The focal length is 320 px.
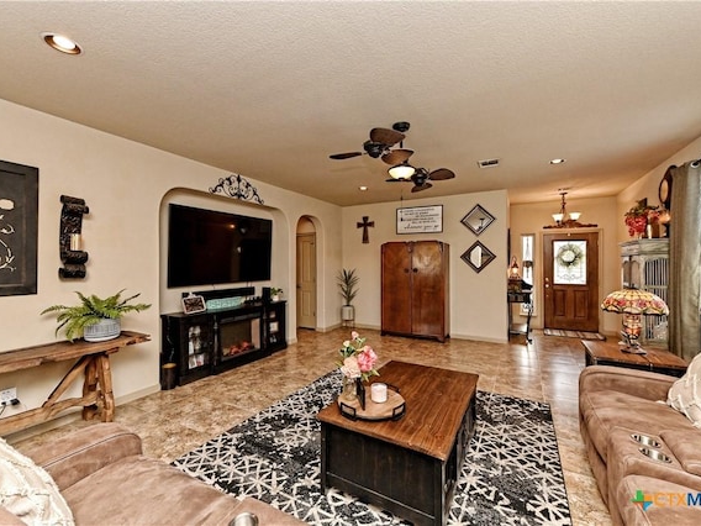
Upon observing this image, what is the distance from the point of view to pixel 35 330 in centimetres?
259

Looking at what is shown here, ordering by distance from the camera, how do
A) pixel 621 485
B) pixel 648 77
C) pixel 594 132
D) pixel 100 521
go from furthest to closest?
pixel 594 132
pixel 648 77
pixel 621 485
pixel 100 521

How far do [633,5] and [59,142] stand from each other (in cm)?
404

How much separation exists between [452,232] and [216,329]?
4.33 meters

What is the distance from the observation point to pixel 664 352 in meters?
2.81

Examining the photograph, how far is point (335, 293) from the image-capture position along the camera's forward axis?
22.3ft

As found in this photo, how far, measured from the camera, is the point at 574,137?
3293 mm

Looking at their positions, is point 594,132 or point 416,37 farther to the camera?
point 594,132

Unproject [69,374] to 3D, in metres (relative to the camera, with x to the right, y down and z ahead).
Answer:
(-2.32, 0.92, 2.61)

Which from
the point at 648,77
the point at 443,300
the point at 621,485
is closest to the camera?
the point at 621,485

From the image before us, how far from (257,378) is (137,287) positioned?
1.69m

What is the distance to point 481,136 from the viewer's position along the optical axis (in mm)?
3238

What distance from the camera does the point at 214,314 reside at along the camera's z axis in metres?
4.02

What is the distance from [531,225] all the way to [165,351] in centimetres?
701

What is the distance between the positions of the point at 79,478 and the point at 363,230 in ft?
19.3

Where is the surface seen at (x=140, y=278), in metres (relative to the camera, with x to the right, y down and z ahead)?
(-2.21, 0.16, 3.34)

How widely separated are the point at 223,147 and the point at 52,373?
2621 mm

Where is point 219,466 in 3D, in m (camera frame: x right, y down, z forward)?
(-0.91, 1.40, 2.20)

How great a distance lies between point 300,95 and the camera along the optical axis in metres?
2.39

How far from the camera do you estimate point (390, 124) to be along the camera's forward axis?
9.45 ft

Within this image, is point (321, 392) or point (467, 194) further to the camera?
point (467, 194)

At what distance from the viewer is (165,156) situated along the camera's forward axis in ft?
11.8

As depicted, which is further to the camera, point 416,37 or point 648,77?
point 648,77
